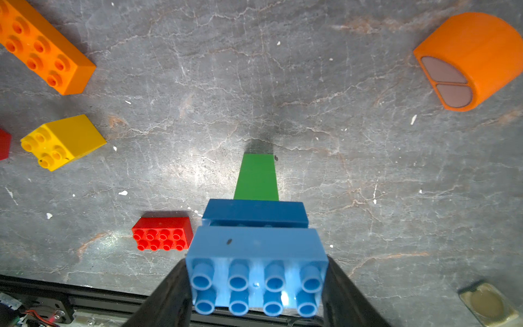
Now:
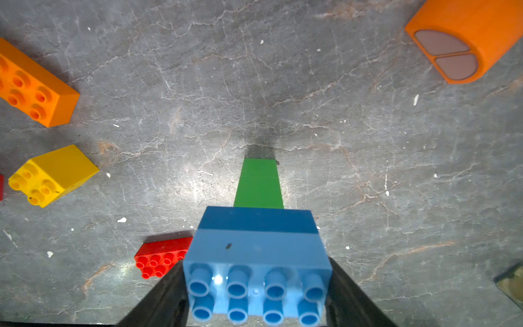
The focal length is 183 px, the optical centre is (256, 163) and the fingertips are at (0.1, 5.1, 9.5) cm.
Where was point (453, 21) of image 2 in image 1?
[456, 54]
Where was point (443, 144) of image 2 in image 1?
[432, 163]
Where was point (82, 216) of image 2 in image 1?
[84, 184]
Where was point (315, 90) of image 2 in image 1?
[322, 96]
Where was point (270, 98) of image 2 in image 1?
[279, 98]
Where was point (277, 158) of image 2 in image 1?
[277, 155]
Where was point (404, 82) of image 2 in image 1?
[405, 101]
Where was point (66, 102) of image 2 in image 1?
[83, 73]
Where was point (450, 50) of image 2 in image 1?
[450, 79]
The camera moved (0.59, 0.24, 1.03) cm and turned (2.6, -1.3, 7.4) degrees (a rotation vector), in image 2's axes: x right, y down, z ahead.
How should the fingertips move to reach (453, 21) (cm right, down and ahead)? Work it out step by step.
Same point in image 1: (456, 54)
Lens distortion: small, but non-square pixels can throw off triangulation
Depth ≈ 11.8 cm
Right of the camera ≈ 12.8 cm
Down from the camera ≈ -8.5 cm
From the fingertips = (right, down, depth) - fingertips = (12.8, -8.5, 11.8) - (0.1, 5.1, 9.5) = (12.7, -13.6, 2.3) cm
Is that point where the fingertips would close? no
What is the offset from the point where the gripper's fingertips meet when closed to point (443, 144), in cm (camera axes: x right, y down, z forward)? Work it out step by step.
Same point in image 1: (432, 163)
Lens distortion: small
Corrected for the turn = (432, 163) rotated by (-2.6, 1.3, -7.4) degrees = (439, 148)
Parallax in x = 439 - 443 = -4 px, too small to triangulate
Depth ≈ 17.7 cm
Right of the camera ≈ 18.2 cm
Down from the camera ≈ -1.7 cm
From the fingertips = (right, down, depth) - fingertips = (18.2, -1.7, 17.7) - (0.1, 5.1, 9.5) = (18.1, -6.8, 8.2) cm
Is that point where the fingertips would close? no
